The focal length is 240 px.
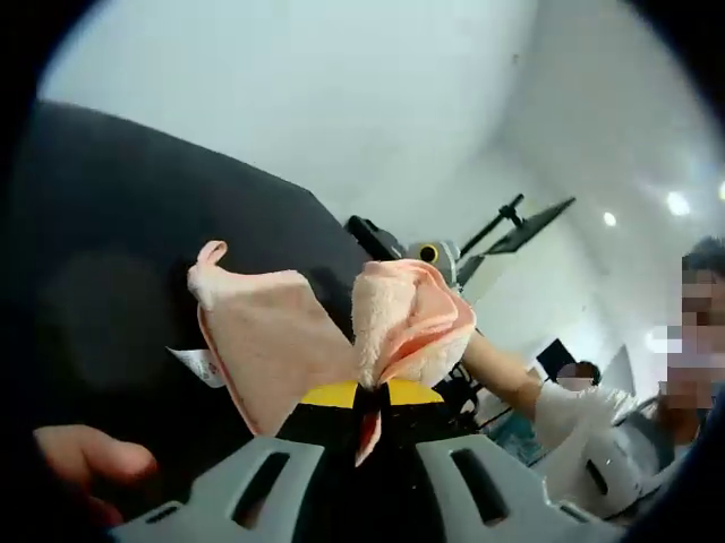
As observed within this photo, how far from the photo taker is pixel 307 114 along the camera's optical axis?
0.560m

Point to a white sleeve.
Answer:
[578, 414]

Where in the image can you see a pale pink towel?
(278, 339)

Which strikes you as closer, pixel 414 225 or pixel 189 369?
pixel 189 369

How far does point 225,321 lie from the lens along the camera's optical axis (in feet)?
0.558

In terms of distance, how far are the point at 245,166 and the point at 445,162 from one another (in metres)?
1.560

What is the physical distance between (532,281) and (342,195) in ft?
7.991

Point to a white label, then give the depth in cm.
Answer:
(199, 363), 13.4 cm

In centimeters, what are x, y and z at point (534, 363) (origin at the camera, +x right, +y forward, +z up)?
(210.9, 233.7, -116.1)

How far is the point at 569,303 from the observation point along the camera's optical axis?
2.182m

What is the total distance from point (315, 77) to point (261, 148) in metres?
0.247

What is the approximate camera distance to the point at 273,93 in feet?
1.390

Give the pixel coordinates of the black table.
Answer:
(124, 260)

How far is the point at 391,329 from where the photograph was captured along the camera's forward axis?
0.126 m

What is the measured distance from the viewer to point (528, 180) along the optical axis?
2062 millimetres

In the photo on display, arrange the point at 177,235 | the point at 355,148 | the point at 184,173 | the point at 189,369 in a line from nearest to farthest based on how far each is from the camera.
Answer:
1. the point at 189,369
2. the point at 177,235
3. the point at 184,173
4. the point at 355,148

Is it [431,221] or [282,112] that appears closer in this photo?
[282,112]

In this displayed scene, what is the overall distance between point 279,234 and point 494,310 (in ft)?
8.748

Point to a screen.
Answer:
[527,225]

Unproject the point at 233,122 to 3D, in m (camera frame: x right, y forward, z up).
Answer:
(-0.314, 0.418, 0.351)

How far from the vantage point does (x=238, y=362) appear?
6.18 inches

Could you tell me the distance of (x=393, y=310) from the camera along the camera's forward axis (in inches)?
5.17
